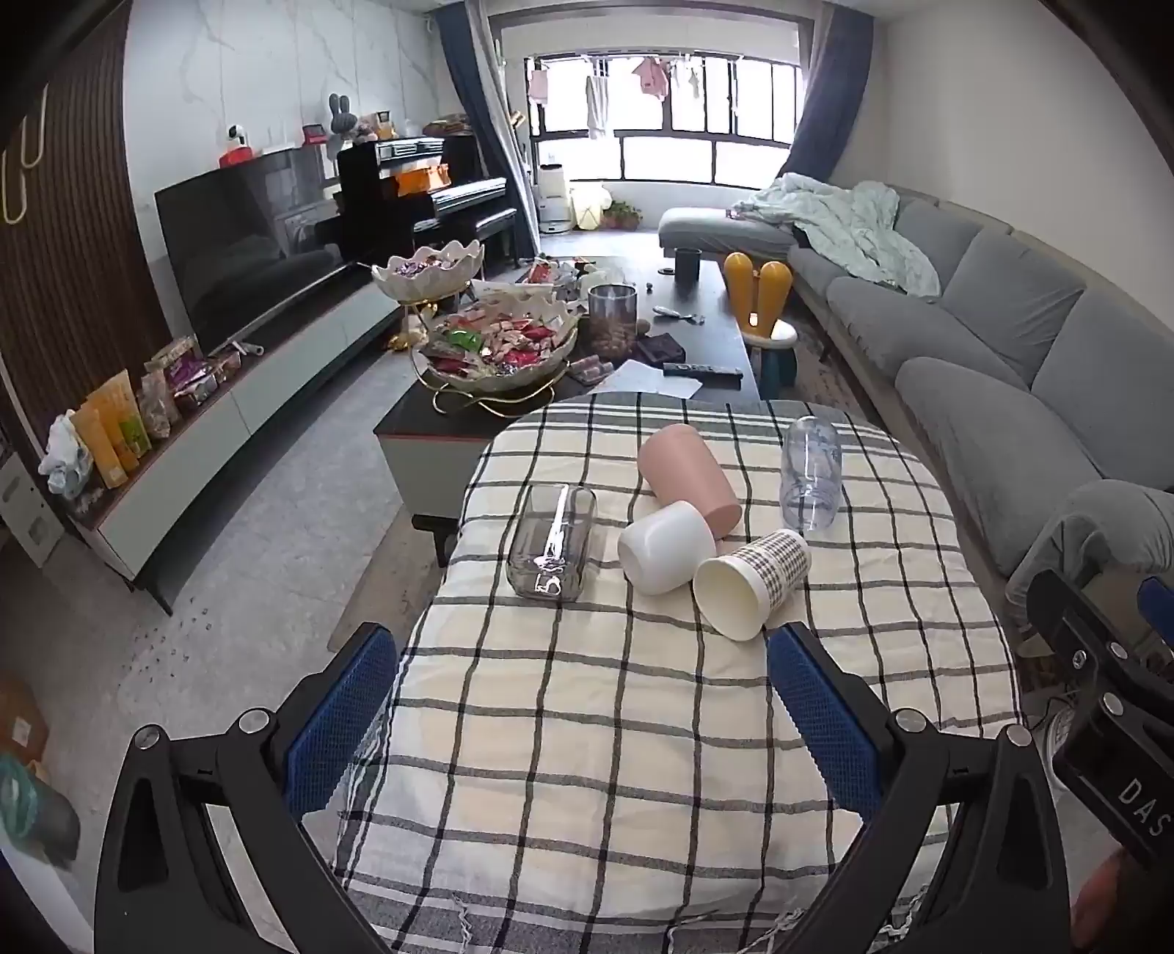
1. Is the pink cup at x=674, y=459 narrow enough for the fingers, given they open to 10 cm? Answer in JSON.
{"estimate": true}
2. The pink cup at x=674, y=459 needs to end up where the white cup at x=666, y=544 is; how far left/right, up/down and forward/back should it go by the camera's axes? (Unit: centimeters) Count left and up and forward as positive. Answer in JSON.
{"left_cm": 2.1, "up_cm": -7.4, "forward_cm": -6.8}
